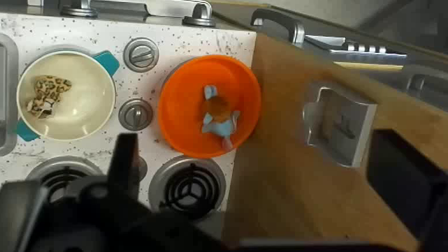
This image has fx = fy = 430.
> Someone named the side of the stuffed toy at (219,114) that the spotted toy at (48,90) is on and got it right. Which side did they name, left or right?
Left.
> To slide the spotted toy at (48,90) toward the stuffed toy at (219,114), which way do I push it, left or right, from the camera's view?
Right.
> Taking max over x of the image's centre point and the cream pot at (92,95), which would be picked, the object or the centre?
The centre.
